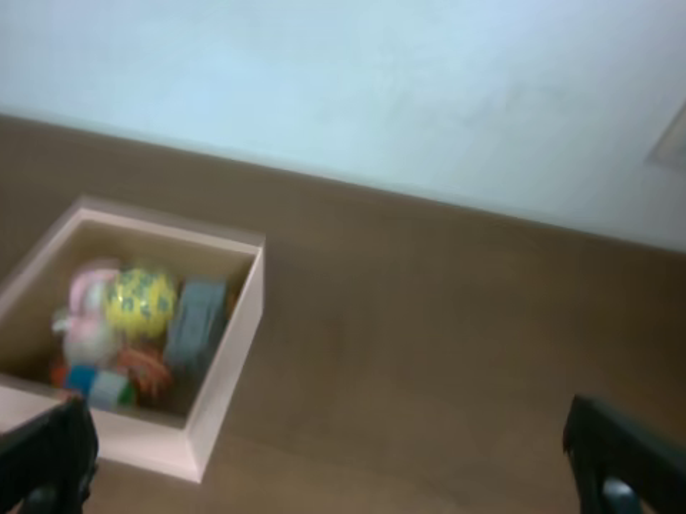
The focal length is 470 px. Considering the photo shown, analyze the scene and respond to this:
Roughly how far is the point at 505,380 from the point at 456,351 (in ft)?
0.18

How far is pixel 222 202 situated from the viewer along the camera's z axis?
0.63 metres

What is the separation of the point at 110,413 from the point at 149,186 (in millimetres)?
401

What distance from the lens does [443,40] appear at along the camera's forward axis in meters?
0.55

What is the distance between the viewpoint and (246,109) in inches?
25.39

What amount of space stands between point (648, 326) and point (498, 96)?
1.101ft

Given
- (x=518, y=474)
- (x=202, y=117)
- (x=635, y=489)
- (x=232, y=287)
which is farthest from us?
(x=202, y=117)

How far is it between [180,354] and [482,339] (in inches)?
12.85

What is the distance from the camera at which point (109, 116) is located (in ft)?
2.25

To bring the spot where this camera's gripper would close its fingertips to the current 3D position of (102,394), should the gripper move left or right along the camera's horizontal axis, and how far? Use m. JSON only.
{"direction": "left", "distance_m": 0.189}

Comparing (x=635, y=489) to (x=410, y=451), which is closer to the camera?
(x=635, y=489)

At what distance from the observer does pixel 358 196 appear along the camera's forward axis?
680 mm

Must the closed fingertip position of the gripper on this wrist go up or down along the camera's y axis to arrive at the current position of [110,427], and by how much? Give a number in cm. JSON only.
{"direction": "down", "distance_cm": 8.8}

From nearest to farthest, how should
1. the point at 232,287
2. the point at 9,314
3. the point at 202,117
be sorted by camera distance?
the point at 9,314, the point at 232,287, the point at 202,117

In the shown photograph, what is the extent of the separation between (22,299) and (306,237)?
32.5 centimetres

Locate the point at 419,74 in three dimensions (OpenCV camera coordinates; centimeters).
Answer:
(9.4, -22.6, 57.7)

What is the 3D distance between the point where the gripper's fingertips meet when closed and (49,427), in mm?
49

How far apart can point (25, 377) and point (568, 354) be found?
1.823 ft

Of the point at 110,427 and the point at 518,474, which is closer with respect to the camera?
the point at 110,427

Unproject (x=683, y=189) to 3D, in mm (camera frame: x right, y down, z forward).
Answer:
(449, -90, 630)

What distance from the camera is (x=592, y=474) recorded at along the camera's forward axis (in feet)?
0.29

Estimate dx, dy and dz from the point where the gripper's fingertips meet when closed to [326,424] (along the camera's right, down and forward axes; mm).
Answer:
(-11, 122, 337)

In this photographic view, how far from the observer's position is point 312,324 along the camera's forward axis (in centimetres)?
50.9

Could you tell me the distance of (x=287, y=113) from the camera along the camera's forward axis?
64.1 centimetres

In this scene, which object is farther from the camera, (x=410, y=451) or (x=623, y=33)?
(x=623, y=33)

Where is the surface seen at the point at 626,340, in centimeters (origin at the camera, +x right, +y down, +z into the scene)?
(33.3, 9.8, 56.0)

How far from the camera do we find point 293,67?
1.950 ft
